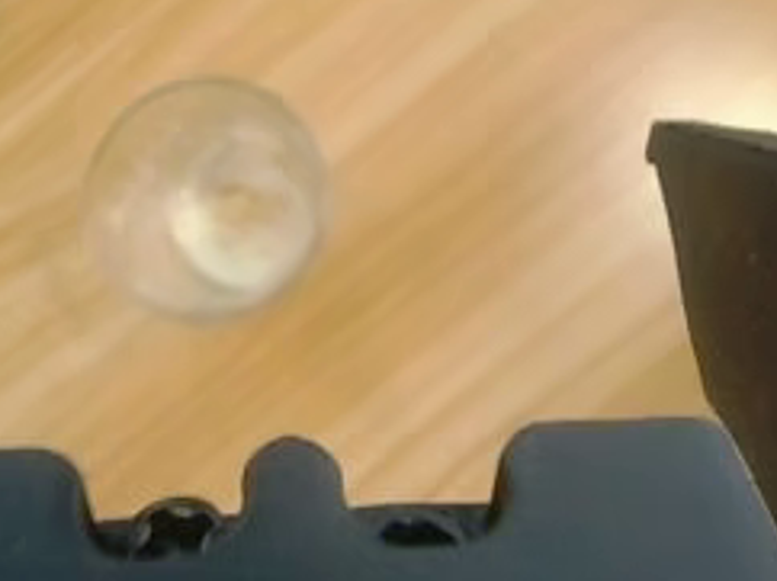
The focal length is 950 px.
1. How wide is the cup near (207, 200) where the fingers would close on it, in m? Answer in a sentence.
The cup near (207, 200) is roughly 0.09 metres across.
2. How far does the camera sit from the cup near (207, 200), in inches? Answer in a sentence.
In this image, the depth of the cup near (207, 200) is roughly 14 inches.
